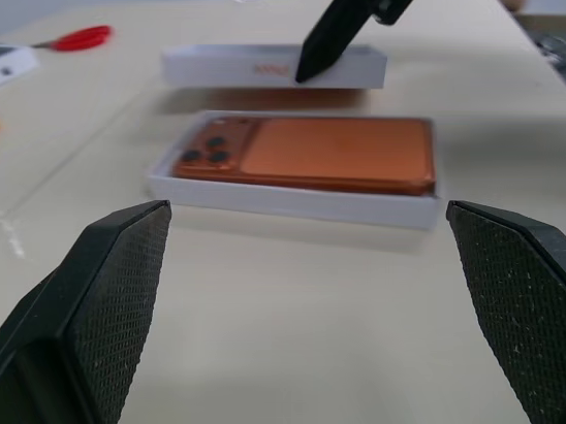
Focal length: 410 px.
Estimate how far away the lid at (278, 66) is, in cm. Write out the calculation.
Physical size ≈ 18.0 cm
Endpoints: (162, 66), (385, 66)
Apparent size = 385 - 162 = 223 px
Depth = focal length × physical size / apparent size = 410 × 18.0 / 223 = 33.1 cm
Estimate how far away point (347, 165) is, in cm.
23.1
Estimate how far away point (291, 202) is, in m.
0.229
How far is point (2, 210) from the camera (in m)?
0.265
